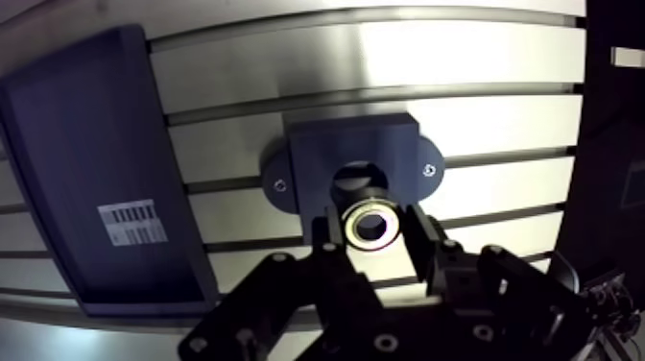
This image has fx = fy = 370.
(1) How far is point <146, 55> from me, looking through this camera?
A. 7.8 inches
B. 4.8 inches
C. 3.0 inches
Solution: A.
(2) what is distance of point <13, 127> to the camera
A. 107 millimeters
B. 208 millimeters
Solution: B.
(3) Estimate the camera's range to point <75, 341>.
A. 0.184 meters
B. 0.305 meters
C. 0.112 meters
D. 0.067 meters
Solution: B.
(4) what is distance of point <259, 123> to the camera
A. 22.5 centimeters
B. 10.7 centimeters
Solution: A.
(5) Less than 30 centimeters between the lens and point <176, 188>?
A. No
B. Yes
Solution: B.
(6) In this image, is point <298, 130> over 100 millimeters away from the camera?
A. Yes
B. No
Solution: A.
